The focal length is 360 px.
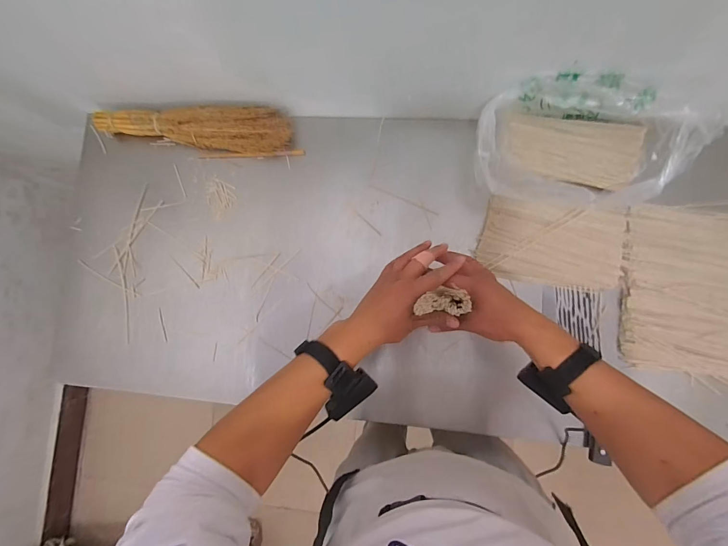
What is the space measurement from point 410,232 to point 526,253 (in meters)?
0.219

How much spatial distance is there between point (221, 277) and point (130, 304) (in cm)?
20.3

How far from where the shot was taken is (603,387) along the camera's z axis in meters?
0.381

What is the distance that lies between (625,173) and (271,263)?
689 millimetres

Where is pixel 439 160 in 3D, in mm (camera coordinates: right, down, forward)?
(166, -249, 789)

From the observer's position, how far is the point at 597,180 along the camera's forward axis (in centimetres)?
65.8

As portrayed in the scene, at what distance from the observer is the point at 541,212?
0.670 m

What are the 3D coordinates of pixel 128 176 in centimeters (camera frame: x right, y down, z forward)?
(-51.8, -21.3, 78.1)

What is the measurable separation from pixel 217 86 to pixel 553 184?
65.0 centimetres

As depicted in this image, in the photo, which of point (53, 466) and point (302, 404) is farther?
point (53, 466)

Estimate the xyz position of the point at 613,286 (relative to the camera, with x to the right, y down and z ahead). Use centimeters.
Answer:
(45.4, 2.5, 64.6)

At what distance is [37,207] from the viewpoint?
1367 mm

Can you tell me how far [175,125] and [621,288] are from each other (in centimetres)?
91.0

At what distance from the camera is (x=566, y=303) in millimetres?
658

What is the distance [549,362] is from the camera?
1.374 feet

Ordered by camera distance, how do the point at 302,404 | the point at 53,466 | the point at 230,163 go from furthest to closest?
the point at 53,466
the point at 230,163
the point at 302,404

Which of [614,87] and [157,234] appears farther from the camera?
[157,234]

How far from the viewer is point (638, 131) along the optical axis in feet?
2.120

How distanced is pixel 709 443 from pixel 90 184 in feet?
3.612

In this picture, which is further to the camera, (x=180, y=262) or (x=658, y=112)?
(x=180, y=262)

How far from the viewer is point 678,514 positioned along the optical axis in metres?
0.320

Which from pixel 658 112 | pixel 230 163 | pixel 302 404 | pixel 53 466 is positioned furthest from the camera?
pixel 53 466

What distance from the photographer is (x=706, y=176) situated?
0.727 m
